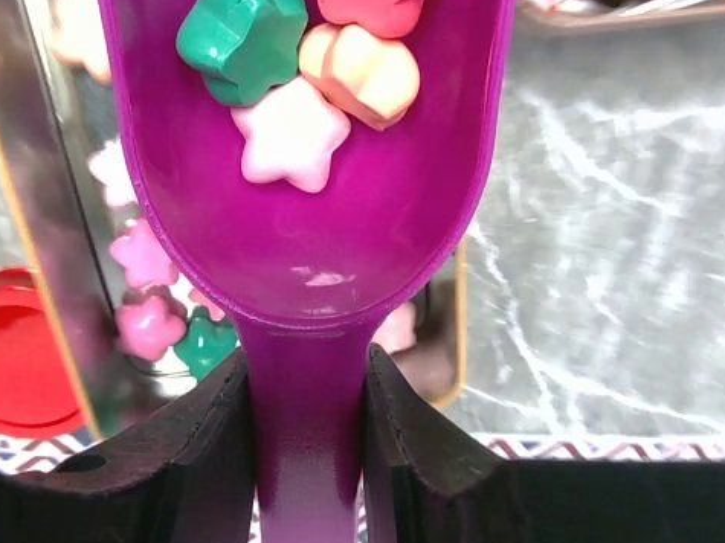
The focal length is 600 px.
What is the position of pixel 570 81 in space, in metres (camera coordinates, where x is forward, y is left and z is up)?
(0.208, -0.070, 0.065)

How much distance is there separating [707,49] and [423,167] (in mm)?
157

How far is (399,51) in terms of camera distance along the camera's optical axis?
0.108 metres

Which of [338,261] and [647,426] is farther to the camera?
[647,426]

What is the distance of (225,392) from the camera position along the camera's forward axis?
0.108m

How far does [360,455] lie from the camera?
129 millimetres

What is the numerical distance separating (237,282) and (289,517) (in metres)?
0.060

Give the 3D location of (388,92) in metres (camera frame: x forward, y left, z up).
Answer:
(0.109, -0.005, 0.032)

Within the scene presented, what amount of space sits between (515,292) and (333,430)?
0.134m

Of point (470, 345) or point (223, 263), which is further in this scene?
point (470, 345)

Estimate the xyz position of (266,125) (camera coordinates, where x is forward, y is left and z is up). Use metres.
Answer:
(0.112, 0.018, 0.027)

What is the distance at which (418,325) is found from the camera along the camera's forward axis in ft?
0.726

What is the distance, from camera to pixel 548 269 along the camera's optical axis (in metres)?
0.234

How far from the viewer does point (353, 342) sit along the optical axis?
111mm

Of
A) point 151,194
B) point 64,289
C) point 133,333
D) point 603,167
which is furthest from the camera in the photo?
point 603,167

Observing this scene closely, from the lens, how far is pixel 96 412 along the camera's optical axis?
0.574 ft

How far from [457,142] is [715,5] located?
14.0 centimetres

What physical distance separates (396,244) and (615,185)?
147 millimetres

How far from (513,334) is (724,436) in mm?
124

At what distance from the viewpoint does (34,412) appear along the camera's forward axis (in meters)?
0.209

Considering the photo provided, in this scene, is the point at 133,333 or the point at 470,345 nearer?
the point at 133,333

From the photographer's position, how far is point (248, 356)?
0.371ft

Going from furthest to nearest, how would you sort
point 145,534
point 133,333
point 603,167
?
point 603,167
point 133,333
point 145,534
